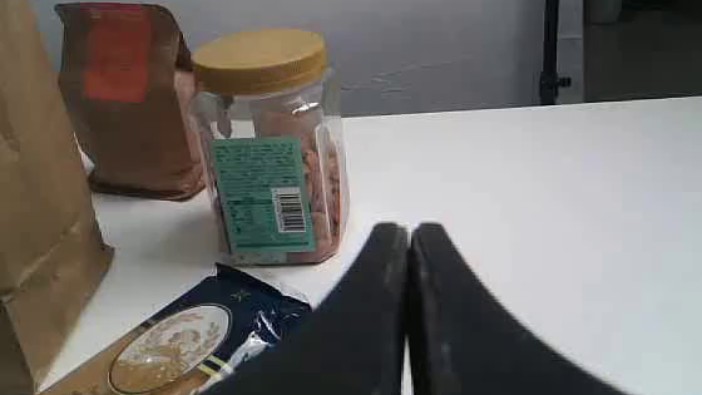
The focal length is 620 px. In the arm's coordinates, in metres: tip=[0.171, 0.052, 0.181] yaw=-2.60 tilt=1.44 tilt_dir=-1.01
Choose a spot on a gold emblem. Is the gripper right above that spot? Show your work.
Gold emblem: at (169, 354)
Going straight down, the gripper lands: below the picture
Offset right in the picture ~ -0.147 m
Offset up in the picture ~ 0.168 m
Picture right, in the arm's axes = (cos(yaw), sin(yaw)) = (cos(-2.60), sin(-2.60)) = (-0.857, -0.516)
Picture up, in the arm's axes = (-sin(yaw), cos(yaw)) = (0.516, -0.857)
Move = offset right * picture right + offset up * picture up = -0.147 * (-0.857, -0.516) + 0.168 * (0.516, -0.857) = (0.213, -0.068) m
Goal = tip + move = (0.171, 0.052) + (0.213, -0.068) = (0.384, -0.016) m
Length of the move = sqrt(0.213**2 + (-0.068)**2) = 0.224 m
Lined up (within 0.02 m)? 0.224 >= 0.02, so no
